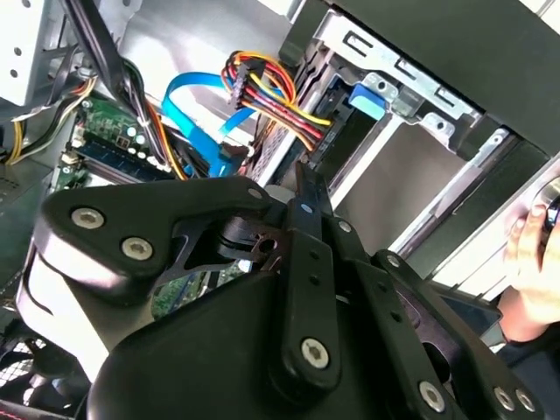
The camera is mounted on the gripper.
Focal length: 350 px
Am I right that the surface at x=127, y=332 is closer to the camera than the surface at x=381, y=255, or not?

yes

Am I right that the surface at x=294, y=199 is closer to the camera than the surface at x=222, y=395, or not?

no

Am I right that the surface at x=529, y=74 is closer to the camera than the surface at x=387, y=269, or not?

no

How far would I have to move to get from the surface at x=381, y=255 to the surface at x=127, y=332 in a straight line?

8.7cm

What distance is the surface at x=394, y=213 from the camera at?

24.4cm

